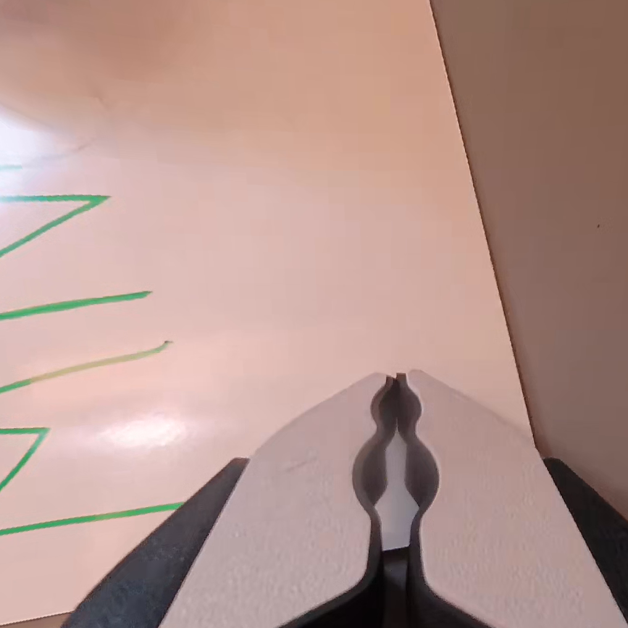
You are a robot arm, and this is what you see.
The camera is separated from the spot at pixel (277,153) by 18cm.
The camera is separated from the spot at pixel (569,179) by 15cm.
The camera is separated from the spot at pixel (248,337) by 16cm.
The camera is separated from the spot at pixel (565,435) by 13cm.
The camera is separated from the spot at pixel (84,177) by 19cm.
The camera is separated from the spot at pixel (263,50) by 19cm.
